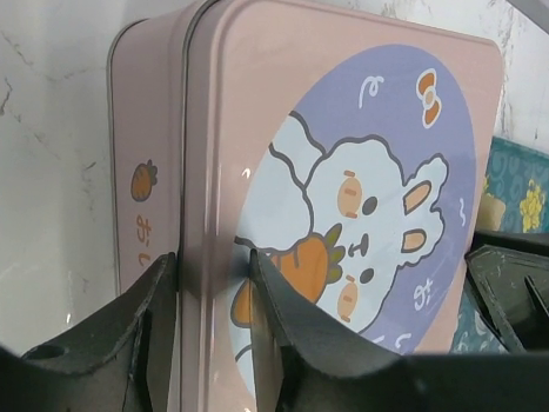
Approach-axis distance from fingertips to the box at 317,134, please. I need it in cm. Leave out the unit.
Answer: 3.9
I need to line up with the box at 317,134. How far sideways? I need it in cm.
Answer: right by 3.7
I need the approach-axis distance from the fingertips to the teal floral tray at 536,186. I need it in cm. Leave out the unit.
Answer: 22.3
From the jaws, how far left or right is the teal floral tray at 536,186? I need it in cm.
Answer: right by 32.0
